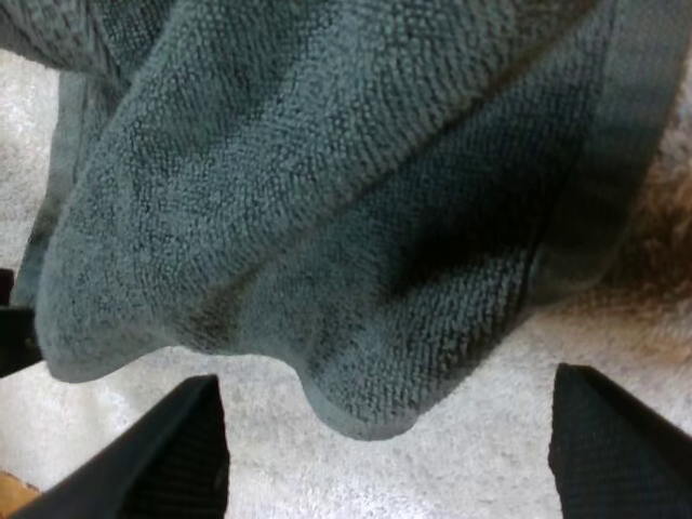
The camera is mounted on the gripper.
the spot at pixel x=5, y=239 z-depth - 14.0 inches
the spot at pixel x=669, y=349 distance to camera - 5.7 inches
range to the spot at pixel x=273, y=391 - 9.5 inches
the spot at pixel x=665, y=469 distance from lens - 3.1 inches
